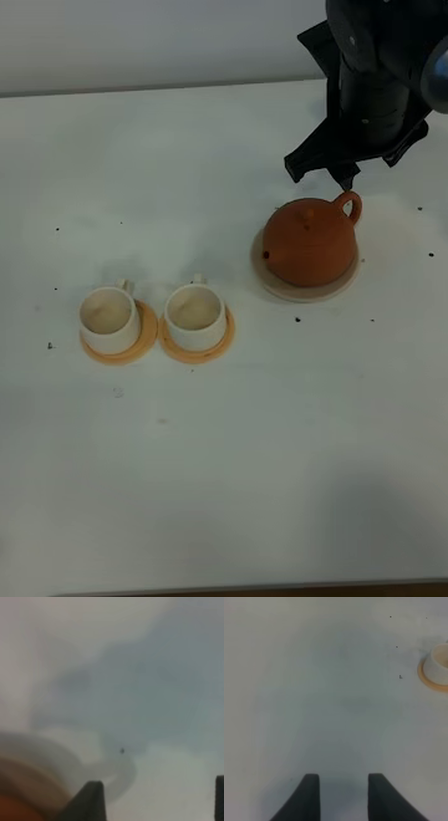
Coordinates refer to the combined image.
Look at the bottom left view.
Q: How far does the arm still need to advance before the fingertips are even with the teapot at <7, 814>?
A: 3.3 cm.
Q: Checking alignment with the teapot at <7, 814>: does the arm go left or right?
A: It's left for the teapot at <7, 814>.
